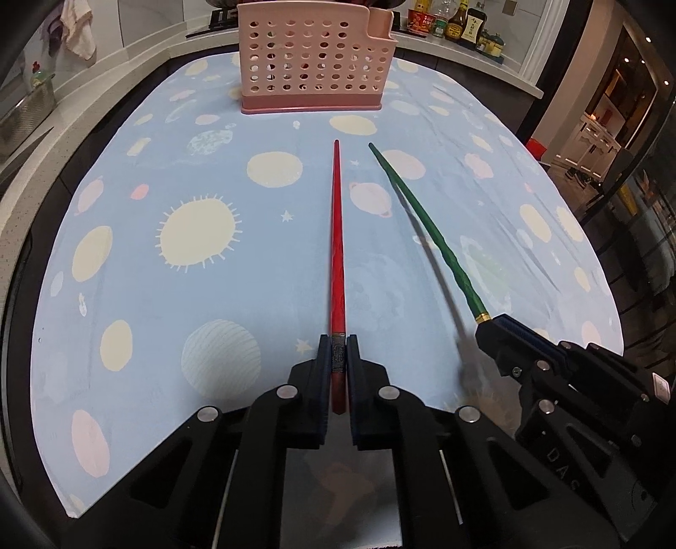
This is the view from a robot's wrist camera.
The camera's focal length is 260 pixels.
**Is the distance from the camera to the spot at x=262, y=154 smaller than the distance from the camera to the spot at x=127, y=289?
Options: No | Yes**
No

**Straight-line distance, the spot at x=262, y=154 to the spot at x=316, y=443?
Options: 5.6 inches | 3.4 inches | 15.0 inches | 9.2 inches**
9.2 inches

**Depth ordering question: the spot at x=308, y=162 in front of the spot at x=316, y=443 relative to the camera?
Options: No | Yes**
No

